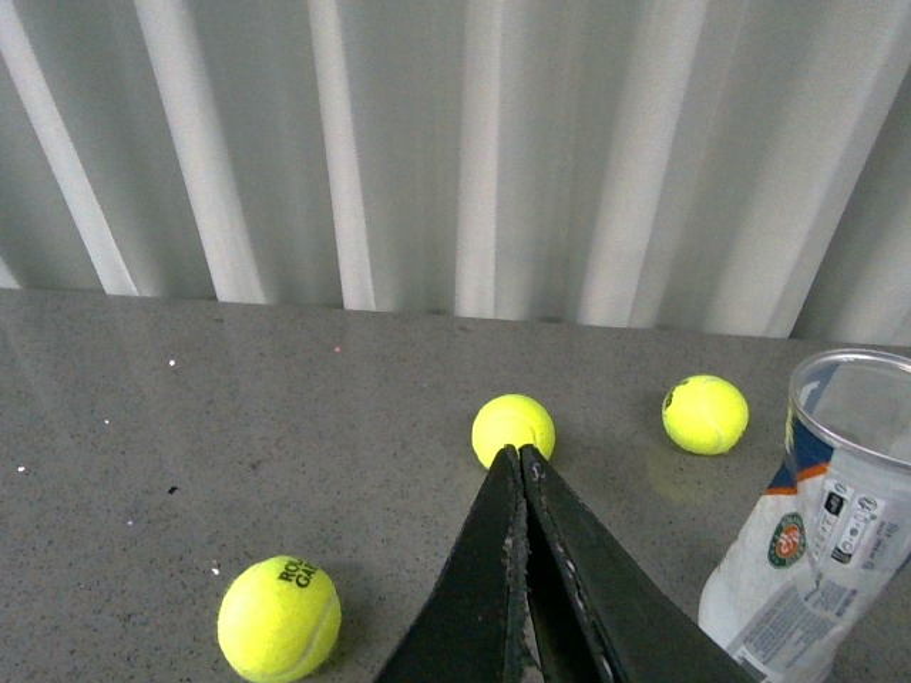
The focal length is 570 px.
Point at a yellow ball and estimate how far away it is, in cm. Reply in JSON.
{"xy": [279, 618], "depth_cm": 29.8}
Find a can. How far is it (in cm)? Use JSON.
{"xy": [823, 539], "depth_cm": 24.1}
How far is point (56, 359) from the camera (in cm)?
57.6
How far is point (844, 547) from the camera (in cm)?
23.4
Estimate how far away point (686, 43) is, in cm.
49.0
